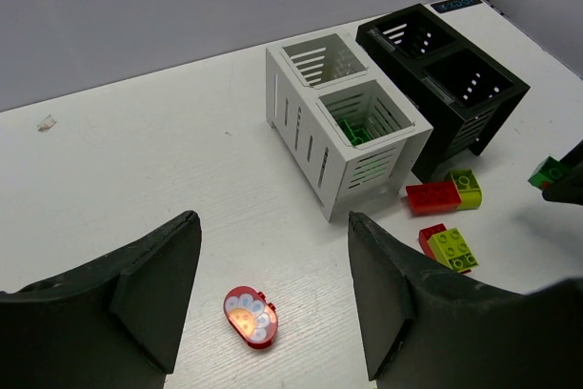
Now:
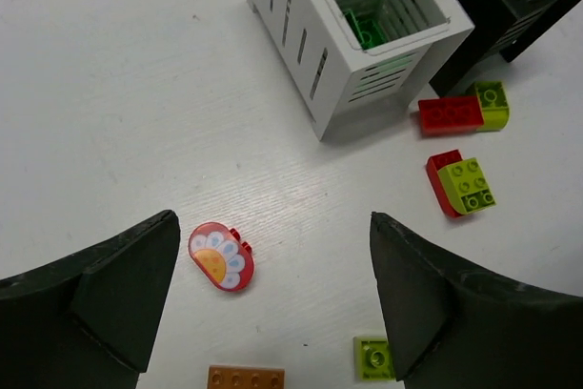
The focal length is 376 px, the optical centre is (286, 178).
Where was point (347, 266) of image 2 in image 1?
[358, 326]
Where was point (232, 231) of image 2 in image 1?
[260, 293]
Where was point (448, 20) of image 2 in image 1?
[413, 124]
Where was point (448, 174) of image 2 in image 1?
[435, 241]
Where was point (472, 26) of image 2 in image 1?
[431, 127]
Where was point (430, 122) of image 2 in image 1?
[416, 203]
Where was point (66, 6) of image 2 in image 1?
[131, 129]
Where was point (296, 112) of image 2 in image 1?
[308, 200]
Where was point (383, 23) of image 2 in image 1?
[370, 130]
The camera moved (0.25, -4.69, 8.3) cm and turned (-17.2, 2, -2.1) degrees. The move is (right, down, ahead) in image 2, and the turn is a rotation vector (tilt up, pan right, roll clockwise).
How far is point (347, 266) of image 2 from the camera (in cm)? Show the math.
Match in image 1: (358, 326)
Lens distortion: small
Corrected for the turn = (358, 326) rotated by (17.2, -2, 2.1) degrees = (337, 208)
Parallax in y = 208 − 266 = -58 px
Pixels from centre = 208 − 178 = 30 px
Depth = (focal length × move down − pixels from centre × move ahead) / parallax = (376 × (-4.69) − 30 × 8.3) / (-58) = (-1763.44 − 249) / (-58) = -2012.44 / (-58) = 34.7 cm
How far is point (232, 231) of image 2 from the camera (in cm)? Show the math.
Match in image 1: (260, 293)
Lens distortion: small
Corrected for the turn = (260, 293) rotated by (17.2, -2, 2.1) degrees = (246, 176)
Parallax in y = 176 − 231 = -55 px
Pixels from centre = 176 − 178 = -2 px
Depth = (focal length × move down − pixels from centre × move ahead) / parallax = (376 × (-4.69) − (-2) × 8.3) / (-55) = (-1763.44 − (-16.6)) / (-55) = -1746.84 / (-55) = 31.8 cm
